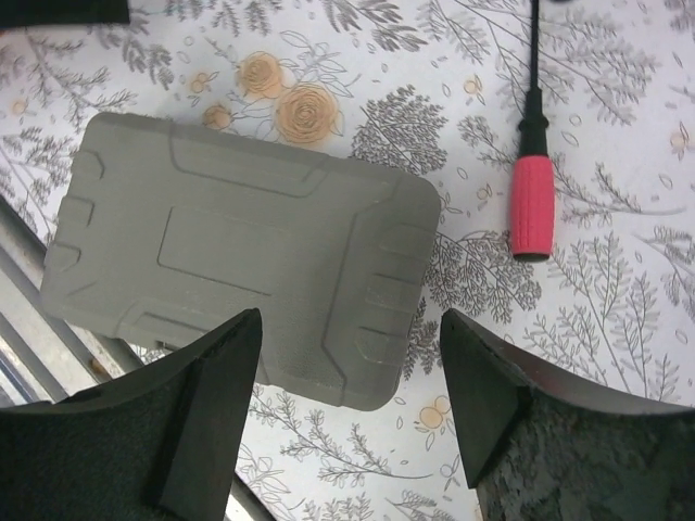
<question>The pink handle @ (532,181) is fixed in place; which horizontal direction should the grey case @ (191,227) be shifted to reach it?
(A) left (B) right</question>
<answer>(B) right</answer>
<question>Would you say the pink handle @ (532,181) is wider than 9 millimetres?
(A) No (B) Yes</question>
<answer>(B) Yes</answer>
